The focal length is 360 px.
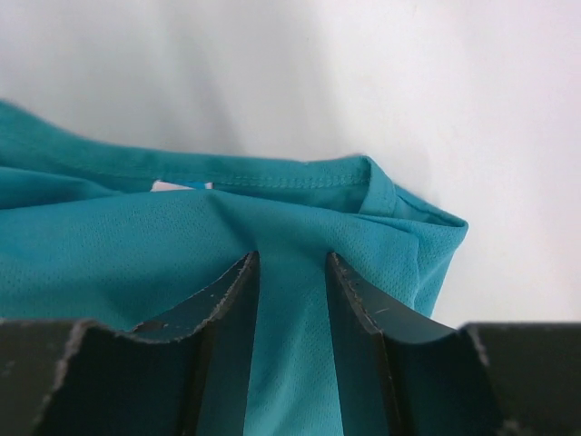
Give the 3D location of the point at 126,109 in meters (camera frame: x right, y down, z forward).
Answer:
(-0.074, -0.047, 0.157)

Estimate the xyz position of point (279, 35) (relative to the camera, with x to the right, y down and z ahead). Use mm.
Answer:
(-6, -82, 162)

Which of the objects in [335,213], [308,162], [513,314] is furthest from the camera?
[513,314]

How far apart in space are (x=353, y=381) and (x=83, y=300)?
11.1 centimetres

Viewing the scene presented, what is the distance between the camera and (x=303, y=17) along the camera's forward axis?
0.16 meters

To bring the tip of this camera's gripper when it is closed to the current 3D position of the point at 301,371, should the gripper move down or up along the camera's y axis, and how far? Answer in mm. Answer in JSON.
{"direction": "down", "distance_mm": 51}

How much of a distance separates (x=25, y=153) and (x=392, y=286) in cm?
16.8

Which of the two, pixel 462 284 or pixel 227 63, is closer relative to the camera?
pixel 227 63

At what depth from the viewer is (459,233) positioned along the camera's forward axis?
161mm

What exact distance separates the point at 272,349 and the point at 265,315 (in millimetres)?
15

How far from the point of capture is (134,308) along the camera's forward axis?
0.464 ft

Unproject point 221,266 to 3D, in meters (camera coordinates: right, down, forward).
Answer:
(-0.030, 0.022, 0.150)

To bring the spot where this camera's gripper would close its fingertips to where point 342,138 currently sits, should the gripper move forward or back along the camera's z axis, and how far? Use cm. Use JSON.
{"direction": "forward", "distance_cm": 2.2}

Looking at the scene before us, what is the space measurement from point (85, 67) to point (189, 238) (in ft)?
0.29

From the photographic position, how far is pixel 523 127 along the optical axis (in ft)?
0.60

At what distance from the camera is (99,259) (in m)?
0.14

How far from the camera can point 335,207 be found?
6.58 inches

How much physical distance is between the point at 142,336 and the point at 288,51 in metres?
0.14

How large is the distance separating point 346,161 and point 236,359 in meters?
0.11

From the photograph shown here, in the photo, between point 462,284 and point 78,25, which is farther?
point 462,284

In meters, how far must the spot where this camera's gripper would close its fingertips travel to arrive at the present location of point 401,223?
0.05

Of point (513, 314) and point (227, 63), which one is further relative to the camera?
point (513, 314)

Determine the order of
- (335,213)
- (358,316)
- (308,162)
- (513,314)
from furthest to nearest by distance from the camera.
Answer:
(513,314)
(308,162)
(335,213)
(358,316)

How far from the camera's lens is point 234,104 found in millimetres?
163

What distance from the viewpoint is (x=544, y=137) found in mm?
185

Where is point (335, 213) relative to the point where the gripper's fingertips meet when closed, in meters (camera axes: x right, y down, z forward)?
(0.020, -0.017, 0.000)

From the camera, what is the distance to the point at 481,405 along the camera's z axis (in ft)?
0.10
